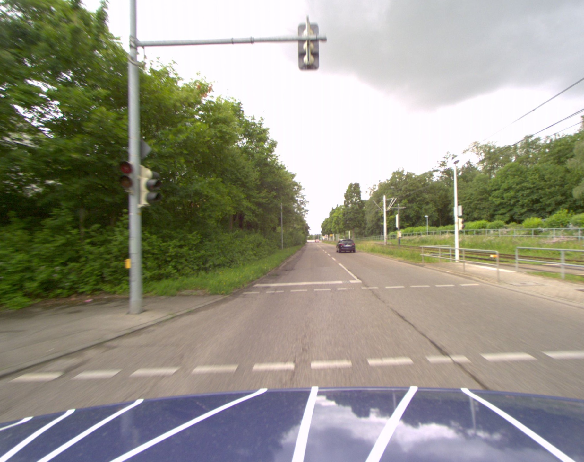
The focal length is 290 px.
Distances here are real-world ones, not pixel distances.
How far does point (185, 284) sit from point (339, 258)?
17.0 m

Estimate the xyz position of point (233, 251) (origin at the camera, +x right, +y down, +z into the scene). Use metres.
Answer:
(-2.54, 0.94, 13.27)

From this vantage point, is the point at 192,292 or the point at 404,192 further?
the point at 404,192

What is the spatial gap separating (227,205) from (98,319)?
23.2ft

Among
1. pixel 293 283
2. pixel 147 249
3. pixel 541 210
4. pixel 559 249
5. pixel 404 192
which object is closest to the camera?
pixel 147 249

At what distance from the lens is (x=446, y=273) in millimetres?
11553

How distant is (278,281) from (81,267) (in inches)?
243

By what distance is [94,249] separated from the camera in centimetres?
946

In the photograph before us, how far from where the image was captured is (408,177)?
7269 cm

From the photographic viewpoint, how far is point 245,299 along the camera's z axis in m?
8.46

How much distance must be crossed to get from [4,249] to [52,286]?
1.30m

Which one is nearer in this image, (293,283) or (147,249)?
(147,249)

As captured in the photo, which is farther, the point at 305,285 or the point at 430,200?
the point at 430,200

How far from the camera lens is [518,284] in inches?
341

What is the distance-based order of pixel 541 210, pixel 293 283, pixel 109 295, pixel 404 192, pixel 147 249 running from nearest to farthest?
pixel 109 295, pixel 147 249, pixel 293 283, pixel 541 210, pixel 404 192

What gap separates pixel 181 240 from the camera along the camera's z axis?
10333 mm

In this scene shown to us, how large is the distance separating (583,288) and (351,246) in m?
21.1

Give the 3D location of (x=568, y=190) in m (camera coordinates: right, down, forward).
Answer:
(49.57, -7.23, 48.69)

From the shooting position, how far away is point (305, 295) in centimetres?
852

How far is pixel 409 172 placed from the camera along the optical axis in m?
74.3

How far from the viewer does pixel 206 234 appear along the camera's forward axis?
11602 mm

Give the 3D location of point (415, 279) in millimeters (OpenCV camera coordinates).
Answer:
(4772, 1875, 10804)

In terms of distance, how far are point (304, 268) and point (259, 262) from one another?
8.96 ft
